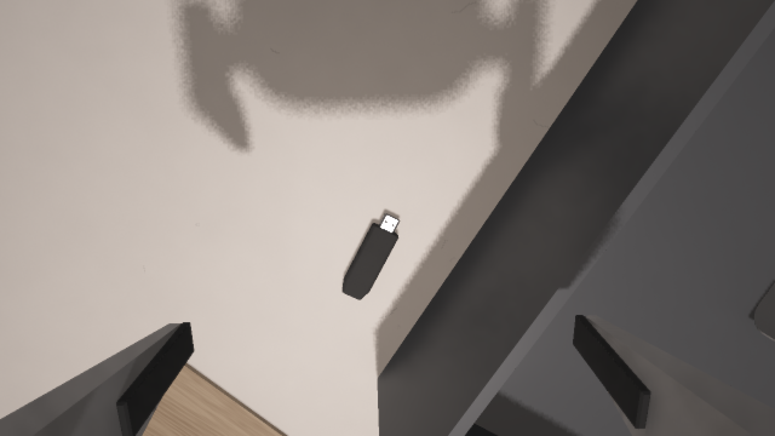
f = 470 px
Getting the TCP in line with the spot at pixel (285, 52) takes 0.042 m left and 0.078 m up.
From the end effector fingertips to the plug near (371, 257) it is 0.099 m.
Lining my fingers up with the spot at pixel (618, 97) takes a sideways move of 0.087 m right.
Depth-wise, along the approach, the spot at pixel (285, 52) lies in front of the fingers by 0.104 m.
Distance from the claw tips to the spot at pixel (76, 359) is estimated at 0.196 m.
